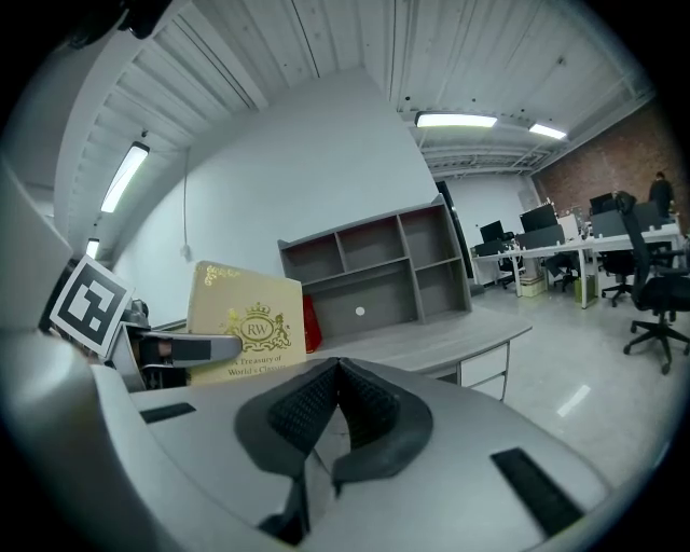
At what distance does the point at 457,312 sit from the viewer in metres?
0.722

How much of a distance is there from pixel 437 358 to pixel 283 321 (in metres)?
0.465

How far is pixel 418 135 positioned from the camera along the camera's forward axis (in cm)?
185.2

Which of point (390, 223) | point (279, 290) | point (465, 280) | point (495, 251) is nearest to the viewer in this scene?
point (279, 290)

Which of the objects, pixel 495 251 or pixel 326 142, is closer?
pixel 326 142

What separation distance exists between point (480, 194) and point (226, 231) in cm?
492.9

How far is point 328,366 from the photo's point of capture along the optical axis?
9.6 centimetres

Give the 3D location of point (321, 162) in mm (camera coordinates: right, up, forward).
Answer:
(-143, 726, 909)

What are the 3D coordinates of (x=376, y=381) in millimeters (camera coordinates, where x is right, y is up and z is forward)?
(17, -54, 74)

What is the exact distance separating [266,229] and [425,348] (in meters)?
1.057

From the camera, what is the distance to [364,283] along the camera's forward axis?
34.61 inches

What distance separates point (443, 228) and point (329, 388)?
0.909 meters

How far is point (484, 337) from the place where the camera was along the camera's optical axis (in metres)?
0.423

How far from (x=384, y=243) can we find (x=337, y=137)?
0.792 meters

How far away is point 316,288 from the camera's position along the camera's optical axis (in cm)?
90.4

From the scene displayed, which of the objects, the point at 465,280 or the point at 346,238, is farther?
the point at 346,238

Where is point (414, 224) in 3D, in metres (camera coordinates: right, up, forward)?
(0.382, 0.281, 0.825)

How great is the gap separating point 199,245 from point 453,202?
14.885 ft

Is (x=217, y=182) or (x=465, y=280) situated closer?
(x=465, y=280)

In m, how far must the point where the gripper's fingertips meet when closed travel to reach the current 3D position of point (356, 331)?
0.828

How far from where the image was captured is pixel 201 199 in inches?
42.05

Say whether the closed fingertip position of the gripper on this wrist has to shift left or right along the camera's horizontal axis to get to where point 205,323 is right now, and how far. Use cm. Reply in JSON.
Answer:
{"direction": "left", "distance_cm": 14.5}

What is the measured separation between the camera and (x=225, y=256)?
1.015 metres

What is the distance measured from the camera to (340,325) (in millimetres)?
904

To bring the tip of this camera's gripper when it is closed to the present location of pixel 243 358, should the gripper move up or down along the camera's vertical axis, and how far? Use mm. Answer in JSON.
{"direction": "down", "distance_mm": 42}

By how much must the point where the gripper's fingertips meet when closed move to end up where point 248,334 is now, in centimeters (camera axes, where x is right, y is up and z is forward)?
(-10.8, -1.7, 6.7)

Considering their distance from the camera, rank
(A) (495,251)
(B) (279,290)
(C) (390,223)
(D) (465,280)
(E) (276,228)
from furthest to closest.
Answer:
(A) (495,251), (E) (276,228), (C) (390,223), (D) (465,280), (B) (279,290)
